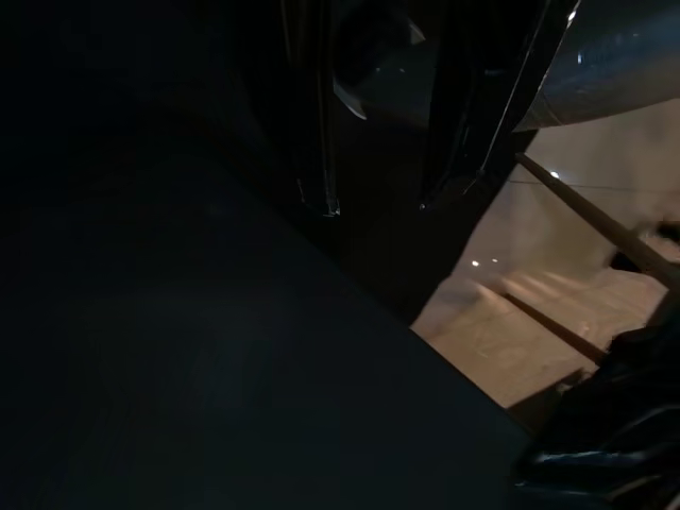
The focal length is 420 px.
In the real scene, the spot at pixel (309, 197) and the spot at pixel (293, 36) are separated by 41 millimeters, point to point.
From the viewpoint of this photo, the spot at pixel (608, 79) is 264 millimeters away.
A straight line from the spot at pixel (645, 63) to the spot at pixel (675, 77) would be 22 millimeters long.
